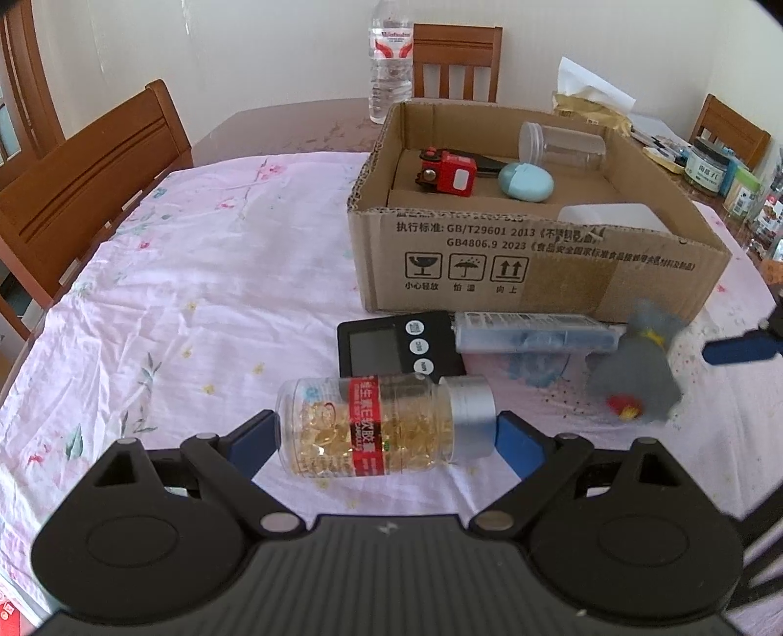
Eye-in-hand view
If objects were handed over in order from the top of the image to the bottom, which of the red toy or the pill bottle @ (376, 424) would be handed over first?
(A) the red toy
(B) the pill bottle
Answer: (A) the red toy
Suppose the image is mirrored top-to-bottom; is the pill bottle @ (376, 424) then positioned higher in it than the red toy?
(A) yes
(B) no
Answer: (A) yes
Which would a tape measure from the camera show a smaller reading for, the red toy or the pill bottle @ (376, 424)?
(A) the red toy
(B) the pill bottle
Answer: (B) the pill bottle
